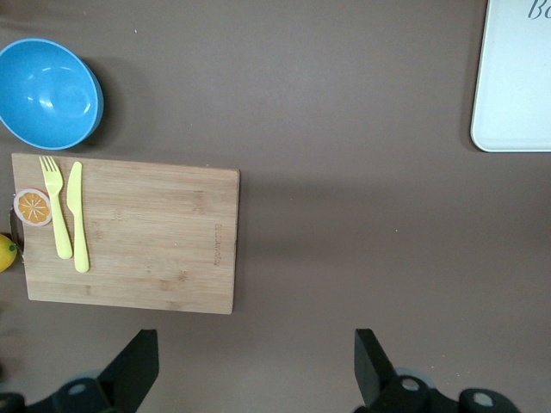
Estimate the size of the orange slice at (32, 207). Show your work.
True span ≈ 5.7 cm
Endpoints: (32, 188), (32, 225)
Span in the image = 225 - 188 = 37 px
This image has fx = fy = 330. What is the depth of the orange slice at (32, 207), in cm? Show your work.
Depth = focal length * true span / span in the image = 330 * 5.7 / 37 = 50.8 cm
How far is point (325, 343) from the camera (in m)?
0.576
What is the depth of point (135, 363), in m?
0.127
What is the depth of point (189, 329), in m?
0.565
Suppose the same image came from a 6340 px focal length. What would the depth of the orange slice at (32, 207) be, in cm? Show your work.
Depth = focal length * true span / span in the image = 6340 * 5.7 / 37 = 976.7 cm
